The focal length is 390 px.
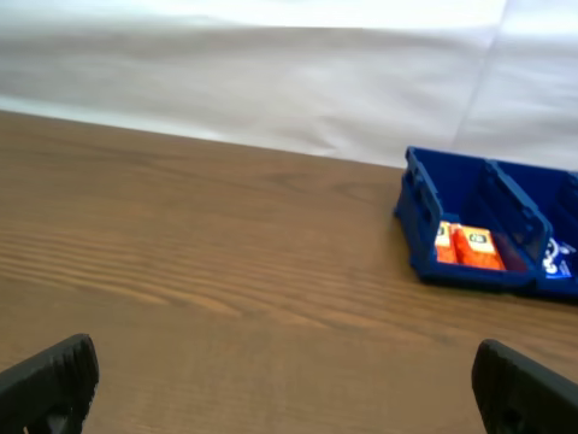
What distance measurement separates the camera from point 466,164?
458 millimetres

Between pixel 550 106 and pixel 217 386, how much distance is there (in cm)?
54.9

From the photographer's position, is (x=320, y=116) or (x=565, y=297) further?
(x=320, y=116)

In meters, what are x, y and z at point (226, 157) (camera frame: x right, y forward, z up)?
(-0.090, 0.565, 0.086)

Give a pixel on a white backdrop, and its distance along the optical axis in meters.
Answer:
(201,72), 0.554 meters

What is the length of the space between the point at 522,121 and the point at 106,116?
610mm

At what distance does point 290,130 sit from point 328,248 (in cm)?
23.6

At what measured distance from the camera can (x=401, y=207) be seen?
1.510 ft

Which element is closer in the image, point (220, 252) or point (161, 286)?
point (161, 286)

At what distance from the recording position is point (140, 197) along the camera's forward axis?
446 mm

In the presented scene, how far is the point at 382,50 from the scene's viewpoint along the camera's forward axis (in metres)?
0.51

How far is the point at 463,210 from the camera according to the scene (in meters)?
0.48

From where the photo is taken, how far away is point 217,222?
16.72 inches

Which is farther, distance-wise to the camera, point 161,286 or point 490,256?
point 490,256

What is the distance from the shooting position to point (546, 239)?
1.150 ft

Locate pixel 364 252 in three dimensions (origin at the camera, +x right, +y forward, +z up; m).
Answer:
(0.079, 0.416, -0.038)

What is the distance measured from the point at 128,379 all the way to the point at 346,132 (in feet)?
1.43

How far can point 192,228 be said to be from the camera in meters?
0.41
